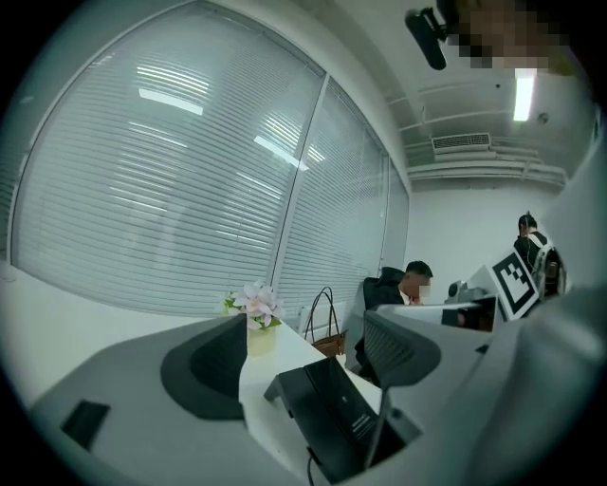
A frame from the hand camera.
So how far away from us is pixel (305, 279) in this picture? No need to be exact.
=> 0.7 metres
So how far away from us is pixel (410, 186) in this picture? No need to be exact.
=> 1.9 metres
So how far away from us is pixel (432, 216) in this picture? No need to be exact.
=> 1.7 metres
So how far away from us is pixel (395, 237) in this picture? No need to be exact.
=> 1.5 metres
So how far away from us is pixel (203, 214) in this picture? No need to be exact.
=> 0.4 metres
So how far away from us is pixel (419, 176) in this picture? No need to be exact.
=> 1.7 metres
What is the true 3D distance from pixel (203, 214) to pixel (395, 237)? No need to be exact.
=> 1.7 metres
